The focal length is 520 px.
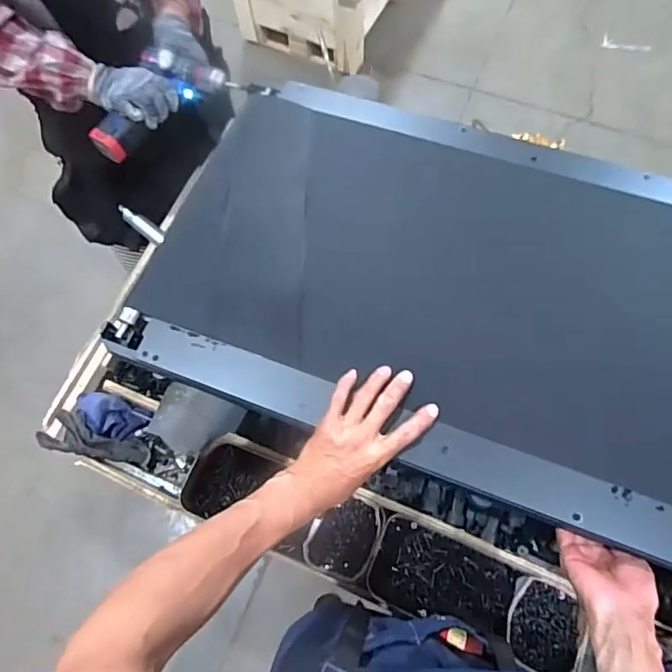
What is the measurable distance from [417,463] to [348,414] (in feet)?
0.320

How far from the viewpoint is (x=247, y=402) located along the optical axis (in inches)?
24.36

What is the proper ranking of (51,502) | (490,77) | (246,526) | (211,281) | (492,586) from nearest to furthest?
(246,526) → (211,281) → (492,586) → (51,502) → (490,77)

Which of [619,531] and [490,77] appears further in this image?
[490,77]

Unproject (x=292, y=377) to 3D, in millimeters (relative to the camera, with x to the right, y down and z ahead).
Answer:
(-52, 50, 620)

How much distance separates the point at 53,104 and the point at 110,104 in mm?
89

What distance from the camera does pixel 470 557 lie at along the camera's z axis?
83.3 cm

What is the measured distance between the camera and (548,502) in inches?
22.31

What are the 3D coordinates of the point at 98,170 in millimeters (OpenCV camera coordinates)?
(-494, -344, 1074)

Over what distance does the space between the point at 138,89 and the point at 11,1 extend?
214mm

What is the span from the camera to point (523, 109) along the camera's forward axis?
6.249 ft

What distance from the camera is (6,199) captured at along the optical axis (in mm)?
1746

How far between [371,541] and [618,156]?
5.633 ft

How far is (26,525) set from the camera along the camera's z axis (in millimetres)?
1669

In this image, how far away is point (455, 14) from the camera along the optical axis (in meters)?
2.061

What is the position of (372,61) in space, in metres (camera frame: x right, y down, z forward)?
(0.146, -1.100, 2.061)

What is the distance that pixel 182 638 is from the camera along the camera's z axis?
1.346 feet

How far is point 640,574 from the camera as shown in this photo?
21.71 inches

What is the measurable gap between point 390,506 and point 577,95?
172.0cm

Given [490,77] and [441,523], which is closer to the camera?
[441,523]

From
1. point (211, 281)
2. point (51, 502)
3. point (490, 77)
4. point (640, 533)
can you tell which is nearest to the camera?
point (640, 533)

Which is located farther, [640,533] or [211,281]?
[211,281]

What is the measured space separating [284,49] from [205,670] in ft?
6.915
